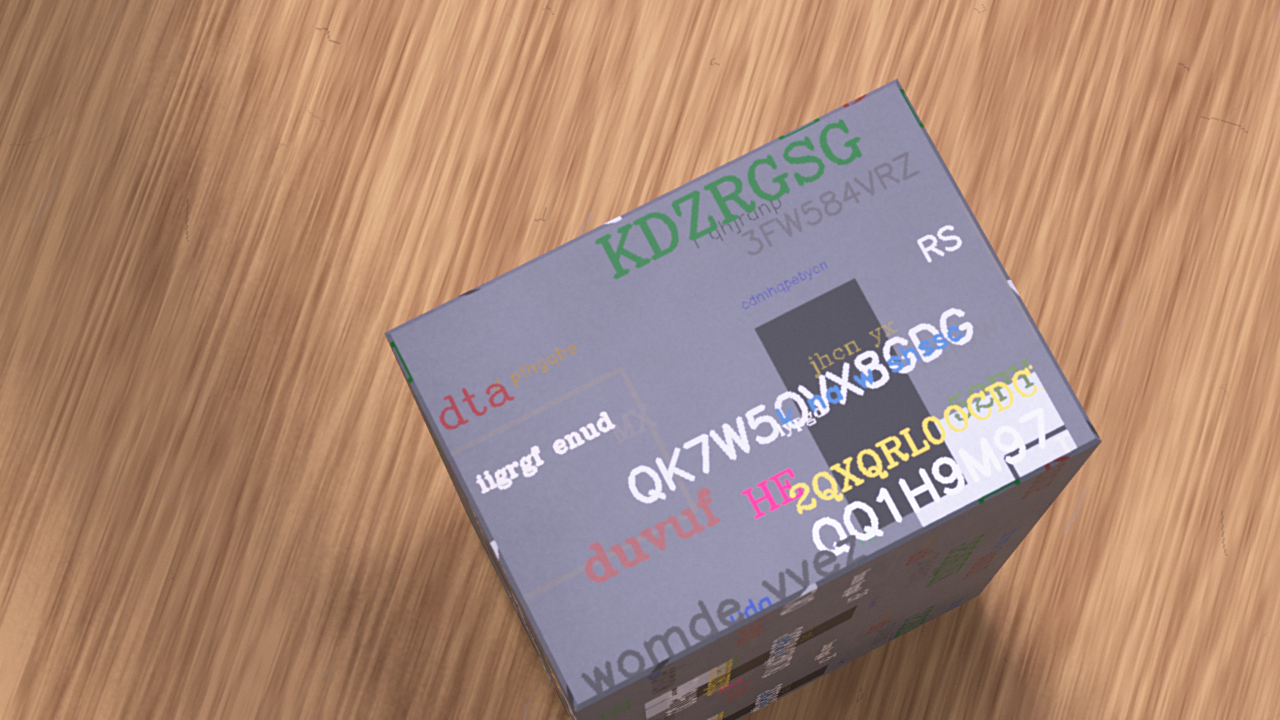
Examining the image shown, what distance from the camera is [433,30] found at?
602 mm

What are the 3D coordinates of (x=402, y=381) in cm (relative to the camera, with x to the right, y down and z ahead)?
(-5.2, 0.5, 58.4)

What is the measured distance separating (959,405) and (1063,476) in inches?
1.18

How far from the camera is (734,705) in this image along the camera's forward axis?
0.526 metres

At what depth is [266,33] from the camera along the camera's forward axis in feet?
1.977

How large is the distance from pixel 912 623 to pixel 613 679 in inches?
6.58

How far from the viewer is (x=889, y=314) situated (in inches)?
16.13

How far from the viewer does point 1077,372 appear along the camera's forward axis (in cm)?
58.2

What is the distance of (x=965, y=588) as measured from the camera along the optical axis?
53.6 centimetres

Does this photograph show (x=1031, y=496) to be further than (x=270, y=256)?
No

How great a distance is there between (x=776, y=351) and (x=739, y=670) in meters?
0.078

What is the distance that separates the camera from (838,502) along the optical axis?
15.87 inches

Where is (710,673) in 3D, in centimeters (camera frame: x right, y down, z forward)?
(1.2, 5.3, 44.3)

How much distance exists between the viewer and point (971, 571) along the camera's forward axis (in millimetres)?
506

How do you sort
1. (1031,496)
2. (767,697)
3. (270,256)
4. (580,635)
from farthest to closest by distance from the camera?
(270,256)
(767,697)
(1031,496)
(580,635)

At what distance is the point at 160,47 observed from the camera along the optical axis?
602 millimetres

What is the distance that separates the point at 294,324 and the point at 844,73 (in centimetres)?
13.6

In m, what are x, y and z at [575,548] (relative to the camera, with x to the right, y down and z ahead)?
(-0.010, 0.029, 0.402)

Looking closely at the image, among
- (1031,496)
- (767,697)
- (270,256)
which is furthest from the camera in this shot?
(270,256)

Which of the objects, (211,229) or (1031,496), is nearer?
(1031,496)

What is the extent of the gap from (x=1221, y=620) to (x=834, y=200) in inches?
7.84

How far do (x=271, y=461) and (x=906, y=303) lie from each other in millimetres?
212
